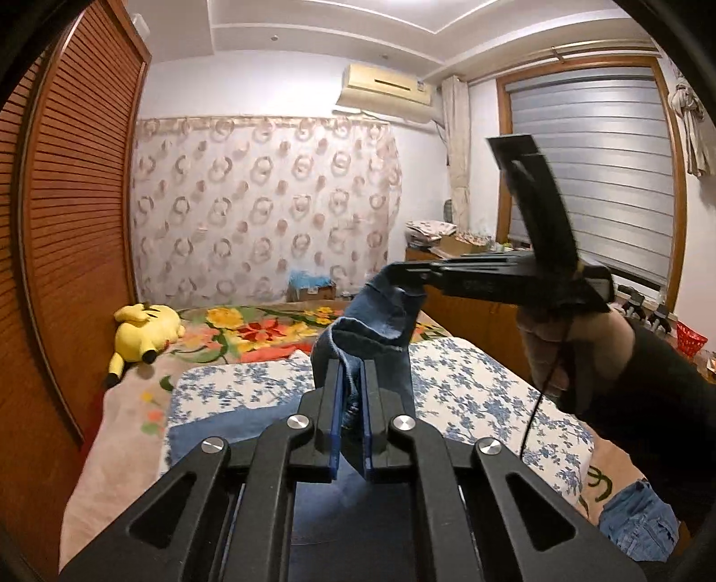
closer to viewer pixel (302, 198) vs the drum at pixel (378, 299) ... Not in this picture.
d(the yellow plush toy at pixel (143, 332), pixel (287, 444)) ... 39 inches.
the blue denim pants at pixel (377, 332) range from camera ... 6 inches.
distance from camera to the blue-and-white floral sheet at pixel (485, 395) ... 17 inches.
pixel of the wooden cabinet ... (476, 318)
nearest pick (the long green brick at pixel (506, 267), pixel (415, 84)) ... Long green brick not found.
